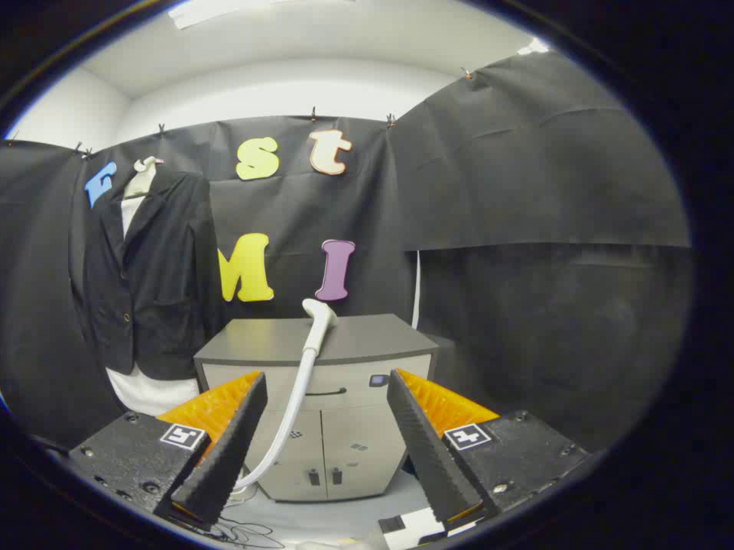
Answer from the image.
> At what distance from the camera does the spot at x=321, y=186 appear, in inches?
37.8
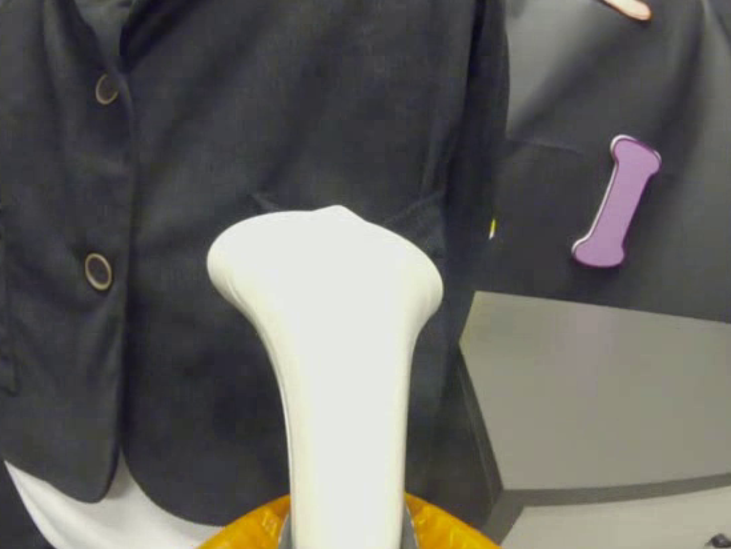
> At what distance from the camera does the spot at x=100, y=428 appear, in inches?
8.1
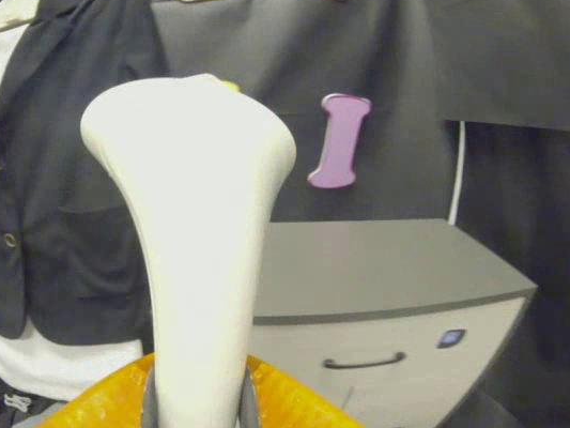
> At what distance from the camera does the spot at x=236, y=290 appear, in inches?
4.7
